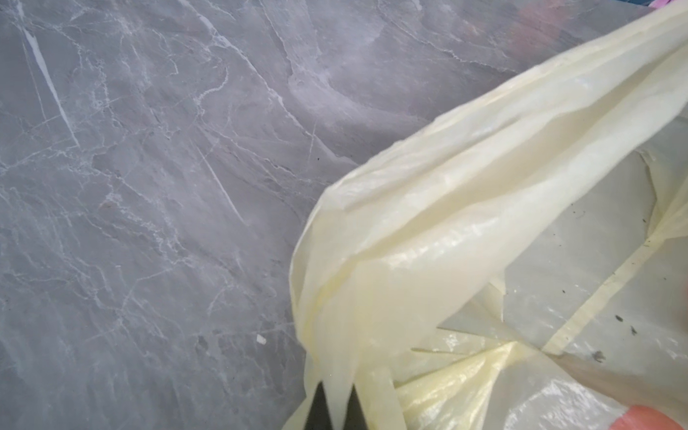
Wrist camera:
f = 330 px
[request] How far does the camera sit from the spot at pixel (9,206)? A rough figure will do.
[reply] About 0.20 m.
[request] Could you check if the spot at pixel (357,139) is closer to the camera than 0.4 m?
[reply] Yes.
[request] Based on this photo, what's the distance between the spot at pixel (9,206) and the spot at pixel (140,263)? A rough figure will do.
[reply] About 0.09 m.
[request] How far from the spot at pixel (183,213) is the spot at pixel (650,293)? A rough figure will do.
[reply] About 0.29 m.
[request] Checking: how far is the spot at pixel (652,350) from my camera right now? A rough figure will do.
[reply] About 0.19 m.
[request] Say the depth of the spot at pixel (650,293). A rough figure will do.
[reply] About 0.20 m.
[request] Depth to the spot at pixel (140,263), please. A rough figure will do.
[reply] About 0.19 m.
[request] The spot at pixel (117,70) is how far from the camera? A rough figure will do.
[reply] About 0.25 m.
